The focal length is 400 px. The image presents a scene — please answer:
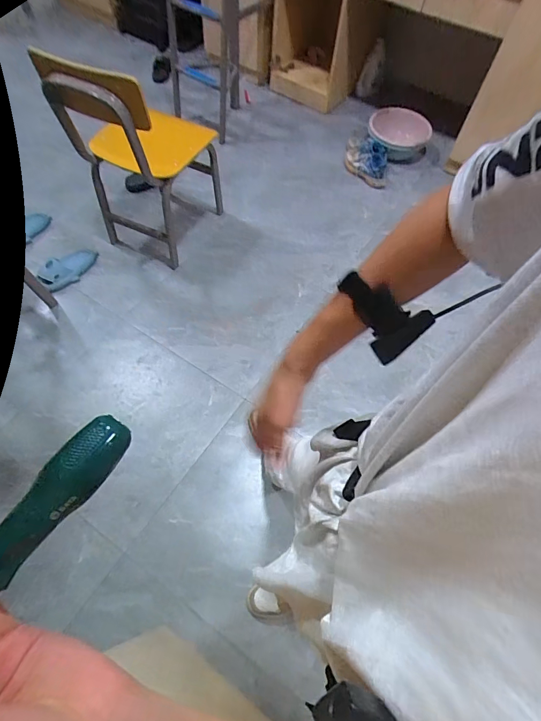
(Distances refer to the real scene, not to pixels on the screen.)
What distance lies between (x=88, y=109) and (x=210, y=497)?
1.217 metres

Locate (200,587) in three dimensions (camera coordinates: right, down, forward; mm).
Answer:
(-197, 634, 1116)

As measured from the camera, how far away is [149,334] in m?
1.493

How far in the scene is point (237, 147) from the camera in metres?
2.077

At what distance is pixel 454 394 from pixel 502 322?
6.0cm

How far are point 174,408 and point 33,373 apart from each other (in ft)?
1.721

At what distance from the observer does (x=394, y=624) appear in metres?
0.252

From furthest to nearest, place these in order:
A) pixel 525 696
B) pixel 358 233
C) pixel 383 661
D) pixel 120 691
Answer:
pixel 358 233, pixel 383 661, pixel 120 691, pixel 525 696

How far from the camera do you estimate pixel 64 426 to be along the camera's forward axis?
1302 mm

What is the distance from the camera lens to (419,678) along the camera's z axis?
0.671ft

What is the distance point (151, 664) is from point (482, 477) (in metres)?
0.769

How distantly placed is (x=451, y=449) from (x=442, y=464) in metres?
0.011

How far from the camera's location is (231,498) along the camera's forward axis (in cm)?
125.1

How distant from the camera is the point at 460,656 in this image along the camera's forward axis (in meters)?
0.190

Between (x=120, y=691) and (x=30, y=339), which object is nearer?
(x=120, y=691)

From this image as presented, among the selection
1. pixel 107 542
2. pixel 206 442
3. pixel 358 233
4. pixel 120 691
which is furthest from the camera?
pixel 358 233

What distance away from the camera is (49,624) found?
3.473 ft

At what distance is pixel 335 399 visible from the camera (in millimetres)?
1427

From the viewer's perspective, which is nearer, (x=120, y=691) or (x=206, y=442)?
(x=120, y=691)

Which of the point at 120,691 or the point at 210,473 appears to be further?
the point at 210,473

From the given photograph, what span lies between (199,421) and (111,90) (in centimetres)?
100.0

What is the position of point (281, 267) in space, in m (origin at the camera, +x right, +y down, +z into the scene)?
(0.046, -0.389, 1.665)

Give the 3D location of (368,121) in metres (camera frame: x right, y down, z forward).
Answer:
(0.501, -1.223, 2.049)
